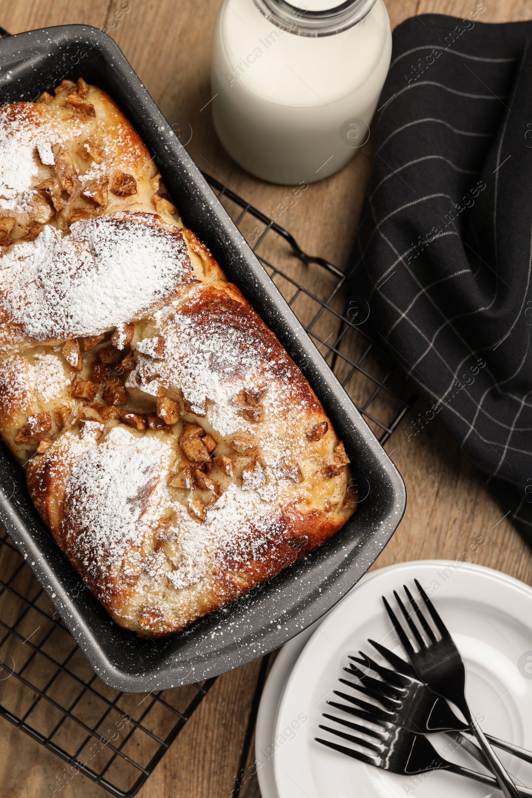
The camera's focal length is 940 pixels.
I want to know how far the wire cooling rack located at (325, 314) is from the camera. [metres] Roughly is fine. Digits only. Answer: 0.45
